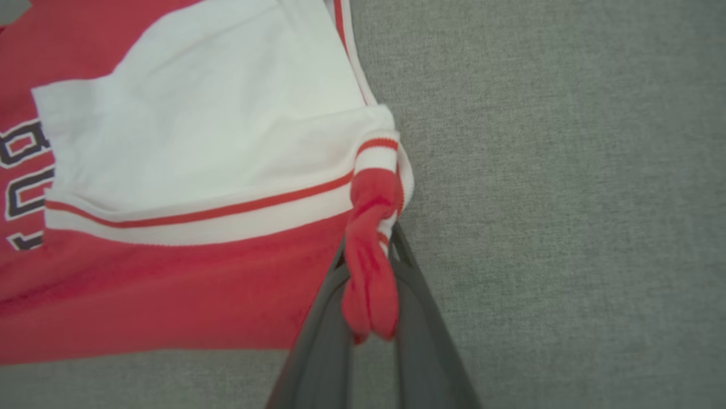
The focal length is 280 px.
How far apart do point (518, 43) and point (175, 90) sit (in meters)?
0.157

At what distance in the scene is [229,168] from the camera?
0.375 feet

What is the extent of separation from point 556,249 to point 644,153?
5.9 centimetres

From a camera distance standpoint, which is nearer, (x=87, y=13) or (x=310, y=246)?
(x=310, y=246)

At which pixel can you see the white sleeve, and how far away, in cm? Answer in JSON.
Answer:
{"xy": [198, 114], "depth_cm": 11.9}

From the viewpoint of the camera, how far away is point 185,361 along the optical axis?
11.7 cm

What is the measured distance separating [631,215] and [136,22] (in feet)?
0.788

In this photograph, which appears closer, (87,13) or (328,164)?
(328,164)

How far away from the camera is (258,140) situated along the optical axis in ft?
0.378

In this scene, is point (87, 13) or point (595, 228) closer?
point (595, 228)

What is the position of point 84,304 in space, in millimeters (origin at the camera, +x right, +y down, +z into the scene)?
(-117, 43, 113)

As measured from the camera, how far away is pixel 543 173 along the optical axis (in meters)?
0.115

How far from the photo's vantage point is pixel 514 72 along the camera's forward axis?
12.4 cm

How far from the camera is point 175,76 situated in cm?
12.1

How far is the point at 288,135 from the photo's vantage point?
4.25 inches

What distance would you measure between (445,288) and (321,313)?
0.064 meters

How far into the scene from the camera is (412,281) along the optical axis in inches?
2.83

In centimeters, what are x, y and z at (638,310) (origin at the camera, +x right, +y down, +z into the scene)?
(10.8, 4.2, 10.4)
